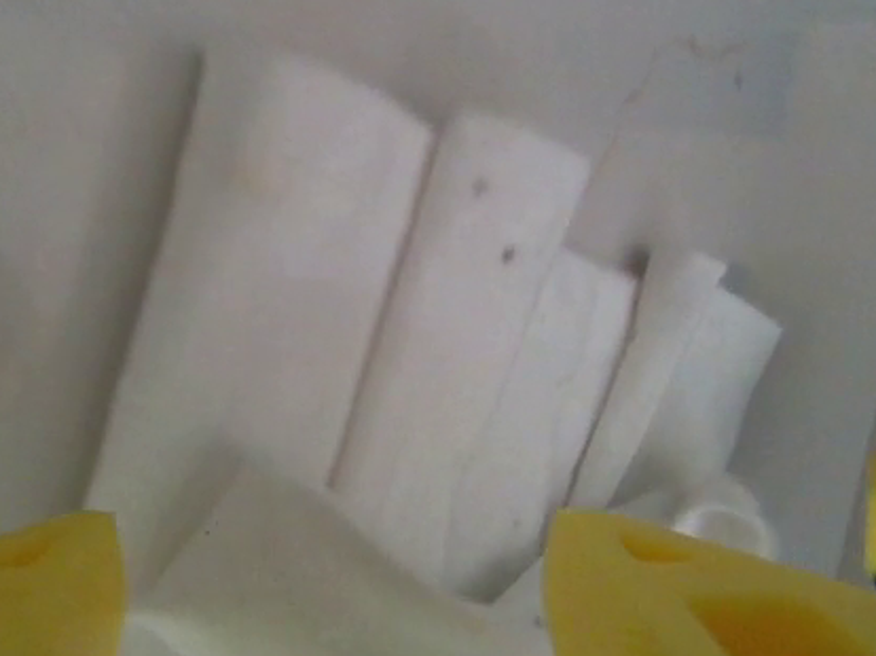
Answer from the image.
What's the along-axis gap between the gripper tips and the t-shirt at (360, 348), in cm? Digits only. 6.1
